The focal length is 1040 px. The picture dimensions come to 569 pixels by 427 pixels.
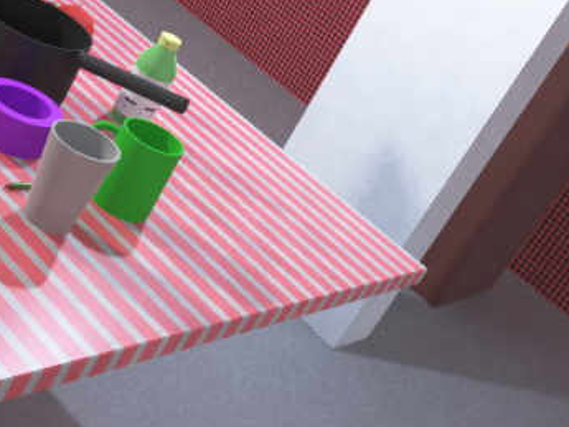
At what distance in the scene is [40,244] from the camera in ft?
3.55

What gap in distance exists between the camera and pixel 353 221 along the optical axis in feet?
5.25

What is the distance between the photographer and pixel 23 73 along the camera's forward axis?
131.2 centimetres

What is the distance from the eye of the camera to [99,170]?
3.540ft

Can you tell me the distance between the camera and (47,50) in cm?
130.3

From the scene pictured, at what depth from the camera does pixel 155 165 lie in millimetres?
1195

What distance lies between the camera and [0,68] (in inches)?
51.41

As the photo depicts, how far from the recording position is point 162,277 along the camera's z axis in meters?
1.16

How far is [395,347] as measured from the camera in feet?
9.11
